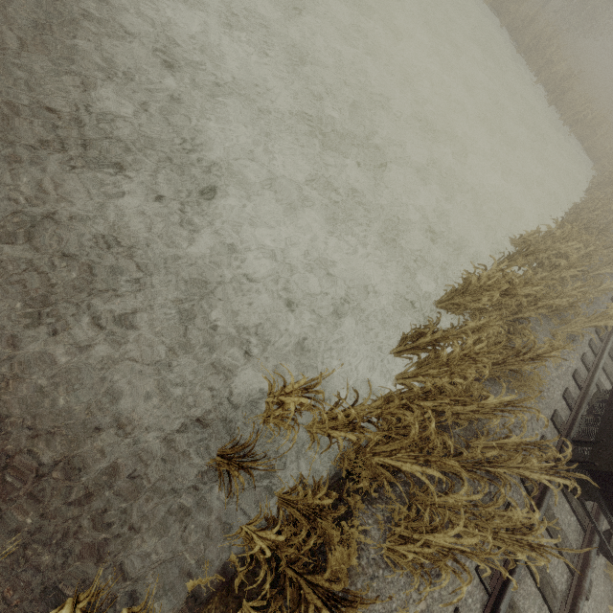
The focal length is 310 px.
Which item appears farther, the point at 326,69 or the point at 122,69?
the point at 326,69

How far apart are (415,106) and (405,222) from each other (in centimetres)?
566

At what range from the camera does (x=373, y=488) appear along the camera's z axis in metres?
4.73

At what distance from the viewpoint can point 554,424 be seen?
711cm

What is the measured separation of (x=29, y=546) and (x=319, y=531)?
2920 mm

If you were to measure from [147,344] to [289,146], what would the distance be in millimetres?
5265

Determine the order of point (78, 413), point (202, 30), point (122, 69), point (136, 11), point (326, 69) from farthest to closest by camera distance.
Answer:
point (326, 69)
point (202, 30)
point (136, 11)
point (122, 69)
point (78, 413)

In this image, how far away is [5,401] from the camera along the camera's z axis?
10.9 feet

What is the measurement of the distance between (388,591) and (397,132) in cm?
1104

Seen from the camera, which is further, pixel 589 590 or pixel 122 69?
pixel 589 590

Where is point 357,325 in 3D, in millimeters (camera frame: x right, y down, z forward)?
(1048, 382, 6266)

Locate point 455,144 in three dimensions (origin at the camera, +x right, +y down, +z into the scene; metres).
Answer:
(5.73, -6.24, 11.79)

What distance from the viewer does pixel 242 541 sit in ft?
13.1

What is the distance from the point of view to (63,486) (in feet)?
10.9

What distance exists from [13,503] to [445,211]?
1109 centimetres

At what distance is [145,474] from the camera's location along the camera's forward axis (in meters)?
3.72

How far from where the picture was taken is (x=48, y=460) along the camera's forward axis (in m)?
3.34

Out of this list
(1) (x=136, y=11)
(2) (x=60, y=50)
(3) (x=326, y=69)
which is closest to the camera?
(2) (x=60, y=50)

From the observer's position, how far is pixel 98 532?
3354 mm

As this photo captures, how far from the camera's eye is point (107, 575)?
3285 millimetres

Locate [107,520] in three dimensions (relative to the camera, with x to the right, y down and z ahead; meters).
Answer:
(-2.22, 2.39, 3.42)

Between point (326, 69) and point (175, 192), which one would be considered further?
point (326, 69)
